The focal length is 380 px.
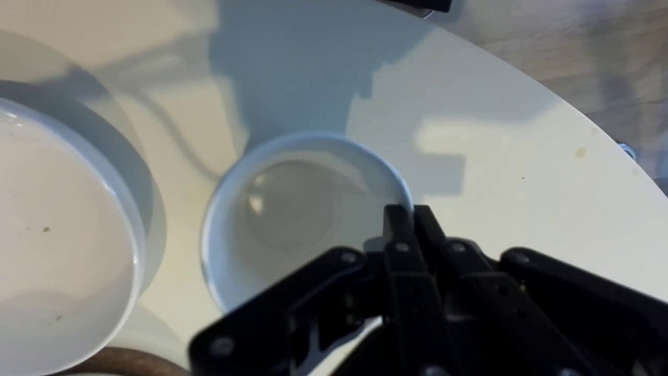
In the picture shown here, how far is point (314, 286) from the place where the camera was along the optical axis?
0.344 ft

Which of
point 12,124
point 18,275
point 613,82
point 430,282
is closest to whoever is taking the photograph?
point 430,282

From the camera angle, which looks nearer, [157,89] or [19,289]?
[157,89]

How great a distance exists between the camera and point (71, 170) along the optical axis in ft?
0.820

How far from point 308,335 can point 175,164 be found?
0.197m

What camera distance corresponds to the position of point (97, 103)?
245 mm

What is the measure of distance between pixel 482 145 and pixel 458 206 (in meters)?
0.047

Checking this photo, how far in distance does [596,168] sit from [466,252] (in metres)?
0.212

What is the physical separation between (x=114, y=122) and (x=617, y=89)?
1.242 m

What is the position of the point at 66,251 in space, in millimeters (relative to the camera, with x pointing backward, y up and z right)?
(-268, -43, -189)

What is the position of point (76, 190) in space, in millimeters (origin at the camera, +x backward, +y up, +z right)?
(-254, -1, -173)

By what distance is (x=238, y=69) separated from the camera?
0.242m

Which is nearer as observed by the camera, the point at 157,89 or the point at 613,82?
the point at 157,89

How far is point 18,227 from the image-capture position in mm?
260

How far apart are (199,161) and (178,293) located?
0.353 ft

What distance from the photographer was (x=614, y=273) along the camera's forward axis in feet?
0.999

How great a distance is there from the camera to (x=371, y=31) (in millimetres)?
239

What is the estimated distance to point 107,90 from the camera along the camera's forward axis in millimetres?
243

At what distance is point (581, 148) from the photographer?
270 mm

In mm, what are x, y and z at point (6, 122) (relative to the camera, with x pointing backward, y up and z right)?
(-234, 41, -202)

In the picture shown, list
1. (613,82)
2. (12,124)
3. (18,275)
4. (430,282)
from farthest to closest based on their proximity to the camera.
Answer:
(613,82) > (18,275) > (12,124) > (430,282)

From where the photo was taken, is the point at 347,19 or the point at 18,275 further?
the point at 18,275

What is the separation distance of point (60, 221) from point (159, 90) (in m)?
0.114
